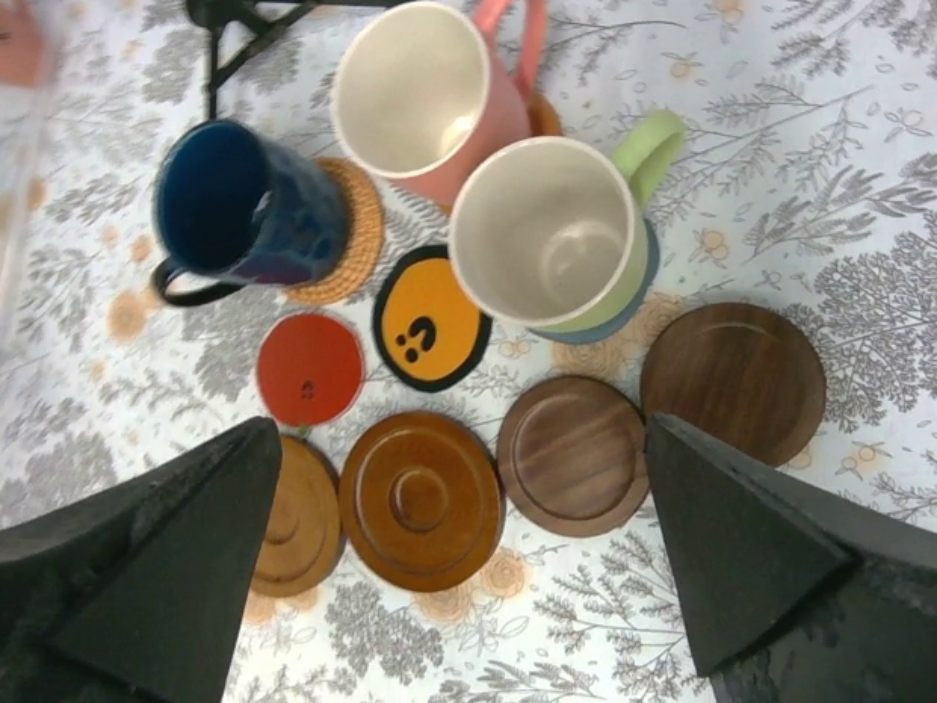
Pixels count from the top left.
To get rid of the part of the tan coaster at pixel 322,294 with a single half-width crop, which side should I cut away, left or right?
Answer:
left
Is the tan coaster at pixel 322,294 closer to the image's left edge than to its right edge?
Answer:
yes
